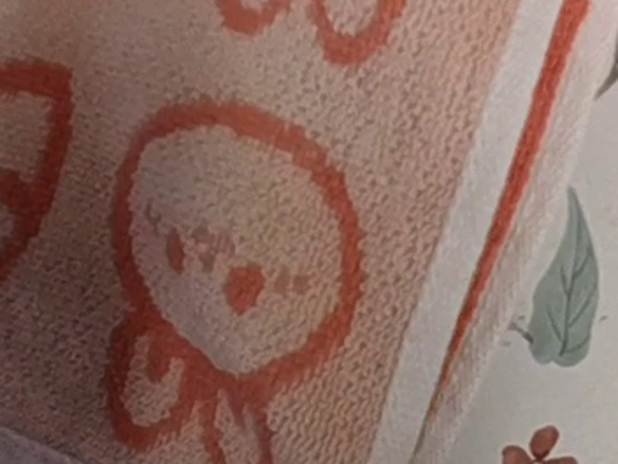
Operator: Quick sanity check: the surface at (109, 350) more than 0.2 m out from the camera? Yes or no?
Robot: No.
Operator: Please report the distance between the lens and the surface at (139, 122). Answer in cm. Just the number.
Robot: 10.9
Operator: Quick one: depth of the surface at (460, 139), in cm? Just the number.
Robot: 9.6
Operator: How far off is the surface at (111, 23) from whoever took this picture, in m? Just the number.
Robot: 0.107
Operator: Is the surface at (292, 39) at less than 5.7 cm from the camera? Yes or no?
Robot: No.
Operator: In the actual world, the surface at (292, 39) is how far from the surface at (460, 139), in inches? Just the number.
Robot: 1.3
